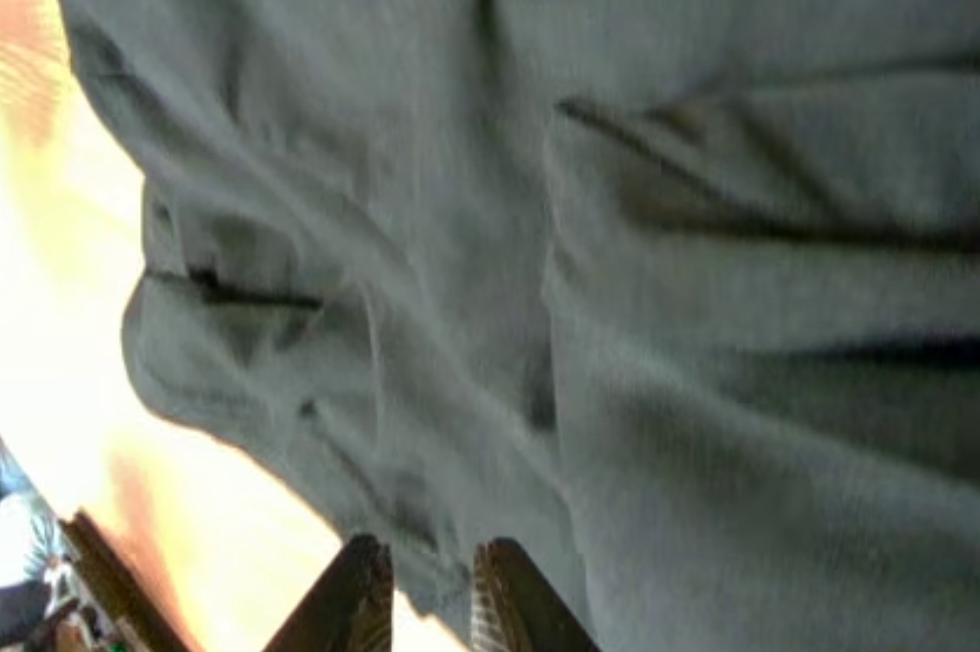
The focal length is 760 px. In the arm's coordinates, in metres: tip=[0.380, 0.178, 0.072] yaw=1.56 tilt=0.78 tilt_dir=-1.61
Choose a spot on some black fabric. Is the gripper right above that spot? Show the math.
Black fabric: pixel (662, 280)
Spot straight below the gripper: (674, 396)
Offset right in the image ≈ -0.004 m
Offset up in the image ≈ 0.021 m
Image right, in the arm's axes = (cos(yaw), sin(yaw)) = (cos(1.56), sin(1.56)) = (0.011, 1.000)
Image up, in the arm's axes = (-sin(yaw), cos(yaw)) = (-1.000, 0.011)
Move = offset right × image right + offset up × image up = -0.004 × (0.011, 1.000) + 0.021 × (-1.000, 0.011) = (-0.021, -0.004) m
Target = tip + move = (0.380, 0.178) + (-0.021, -0.004) = (0.359, 0.174) m
Length of the move = √((-0.021)² + (-0.004)²) = 0.021 m
Lined up (within 0.02 m)? 0.021 ≥ 0.02, so no
